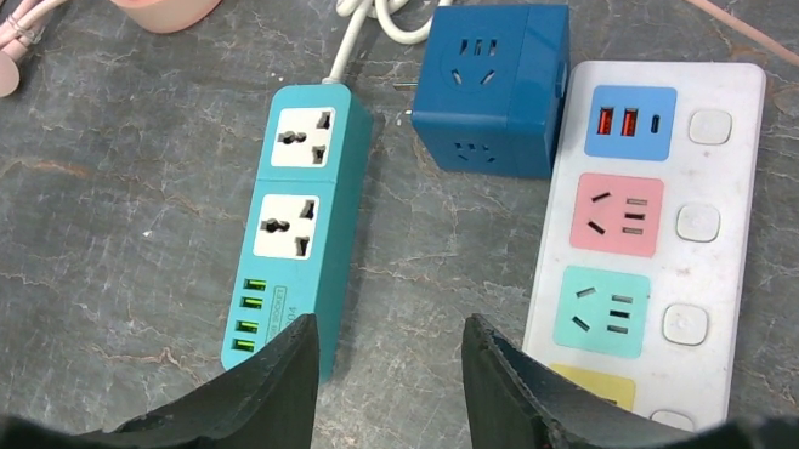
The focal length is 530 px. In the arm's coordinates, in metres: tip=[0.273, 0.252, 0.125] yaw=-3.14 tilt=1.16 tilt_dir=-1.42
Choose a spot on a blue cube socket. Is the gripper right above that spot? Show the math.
Blue cube socket: pixel (491, 86)
Spot straight below the gripper: (466, 355)
Gap right in the image ≈ 0.025 m
Gap up in the image ≈ 0.106 m
Image right, in the arm's axes = (cos(yaw), sin(yaw)) = (cos(-3.14), sin(-3.14)) = (-1.000, -0.002)
Image up, in the arm's axes = (-sin(yaw), cos(yaw)) = (0.002, -1.000)
Move = gap right · image right + gap up · image up = 0.025 · (-1.000, -0.002) + 0.106 · (0.002, -1.000) = (-0.025, -0.106) m
Target = tip + move = (0.273, 0.252) + (-0.025, -0.106) = (0.248, 0.146) m
Length of the move = √((-0.025)² + (-0.106)²) = 0.109 m
Lined up (within 0.02 m)? 0.109 ≥ 0.02, so no
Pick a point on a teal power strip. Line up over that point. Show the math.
Teal power strip: pixel (304, 221)
Spot straight below the gripper: (466, 355)
Gap right in the image ≈ -0.075 m
Gap up in the image ≈ 0.067 m
Image right, in the arm's axes = (cos(yaw), sin(yaw)) = (cos(-3.14), sin(-3.14)) = (-1.000, -0.002)
Image up, in the arm's axes = (-sin(yaw), cos(yaw)) = (0.002, -1.000)
Move = gap right · image right + gap up · image up = -0.075 · (-1.000, -0.002) + 0.067 · (0.002, -1.000) = (0.075, -0.067) m
Target = tip + move = (0.273, 0.252) + (0.075, -0.067) = (0.348, 0.185) m
Length of the move = √(0.075² + (-0.067)²) = 0.101 m
Already lined up (within 0.02 m)? 0.101 ≥ 0.02, so no
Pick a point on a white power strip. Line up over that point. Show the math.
White power strip: pixel (641, 240)
Spot straight below the gripper: (466, 355)
Gap right in the image ≈ 0.080 m
Gap up in the image ≈ 0.043 m
Image right, in the arm's axes = (cos(yaw), sin(yaw)) = (cos(-3.14), sin(-3.14)) = (-1.000, -0.002)
Image up, in the arm's axes = (-sin(yaw), cos(yaw)) = (0.002, -1.000)
Move = gap right · image right + gap up · image up = 0.080 · (-1.000, -0.002) + 0.043 · (0.002, -1.000) = (-0.080, -0.043) m
Target = tip + move = (0.273, 0.252) + (-0.080, -0.043) = (0.193, 0.209) m
Length of the move = √((-0.080)² + (-0.043)²) = 0.091 m
Already lined up (within 0.02 m)? 0.091 ≥ 0.02, so no
